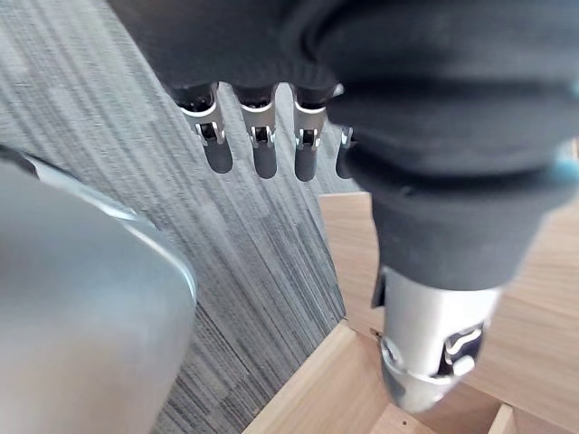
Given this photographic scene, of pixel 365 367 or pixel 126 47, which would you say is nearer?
pixel 126 47

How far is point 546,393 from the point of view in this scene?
44.8 centimetres

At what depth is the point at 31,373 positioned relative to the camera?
157 mm

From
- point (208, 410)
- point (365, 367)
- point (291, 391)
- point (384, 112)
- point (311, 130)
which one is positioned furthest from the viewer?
point (365, 367)

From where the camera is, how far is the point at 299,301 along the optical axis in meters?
0.779

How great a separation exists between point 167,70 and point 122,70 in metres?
0.555

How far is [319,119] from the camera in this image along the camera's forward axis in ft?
0.476

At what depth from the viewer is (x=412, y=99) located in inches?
1.58

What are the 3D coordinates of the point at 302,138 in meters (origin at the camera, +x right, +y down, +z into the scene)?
(0.003, -0.053, 0.167)

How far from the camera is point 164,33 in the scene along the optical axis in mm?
65

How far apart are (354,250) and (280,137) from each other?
34.5 cm

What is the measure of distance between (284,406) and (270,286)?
309mm

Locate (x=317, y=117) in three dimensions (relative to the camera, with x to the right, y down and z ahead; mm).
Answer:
(11, -56, 142)

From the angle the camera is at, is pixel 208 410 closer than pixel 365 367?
Yes

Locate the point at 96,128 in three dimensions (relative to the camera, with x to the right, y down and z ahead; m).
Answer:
(-0.354, -0.171, 0.485)

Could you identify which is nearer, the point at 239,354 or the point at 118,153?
the point at 118,153

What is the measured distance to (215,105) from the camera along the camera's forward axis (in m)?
0.136

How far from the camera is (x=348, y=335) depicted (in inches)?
32.40

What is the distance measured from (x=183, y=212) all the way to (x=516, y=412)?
758mm

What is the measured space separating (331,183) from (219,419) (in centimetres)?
67.8

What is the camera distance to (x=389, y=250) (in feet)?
0.214

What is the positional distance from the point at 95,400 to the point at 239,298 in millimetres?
491

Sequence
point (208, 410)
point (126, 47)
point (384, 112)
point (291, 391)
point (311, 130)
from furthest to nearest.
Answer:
point (291, 391) > point (208, 410) > point (126, 47) > point (311, 130) > point (384, 112)
